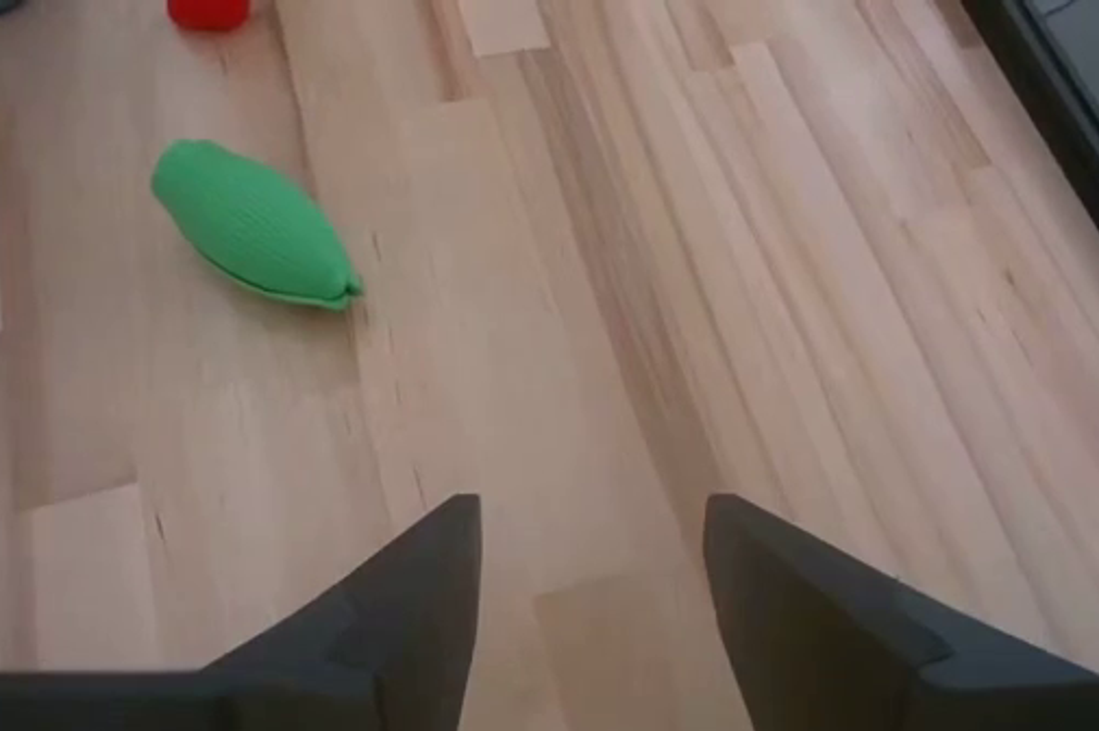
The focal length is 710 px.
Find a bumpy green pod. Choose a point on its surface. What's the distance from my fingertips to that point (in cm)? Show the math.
Where the fingertips would meet: at (602, 517), depth ~ 10.9 cm
Bumpy green pod: at (249, 218), depth ~ 27.9 cm
Forward = object depth - fingertip depth = 27.9 - 10.9 = 17.0 cm
Right of the fingertips ~ -12.3 cm
Down from the fingertips ~ -8.9 cm
Straight-line distance = sqrt(forward**2 + right**2 + down**2) = sqrt(17.0**2 + (-12.3)**2 + (-8.9)**2) = 22.8 cm
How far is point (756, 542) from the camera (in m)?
0.087
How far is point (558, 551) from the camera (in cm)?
28.6
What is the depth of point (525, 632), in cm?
27.5
